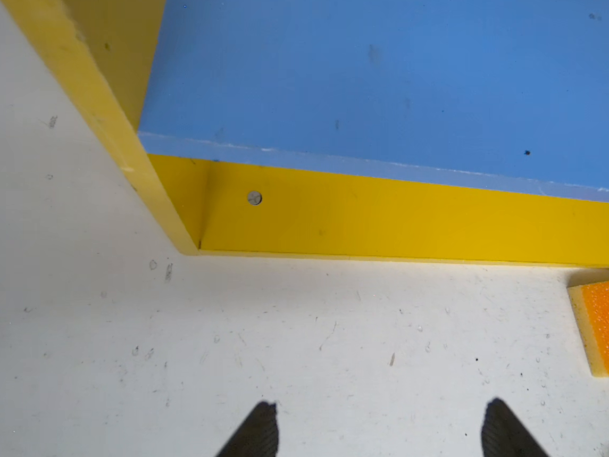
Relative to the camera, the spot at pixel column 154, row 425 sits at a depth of 230mm.
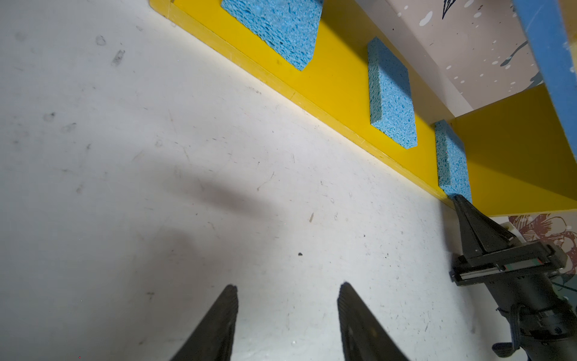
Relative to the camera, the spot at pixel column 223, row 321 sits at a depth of 73mm.
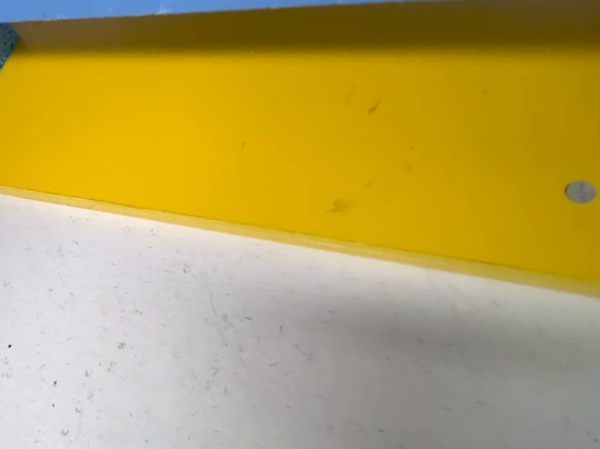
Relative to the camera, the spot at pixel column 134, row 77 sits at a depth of 305mm.
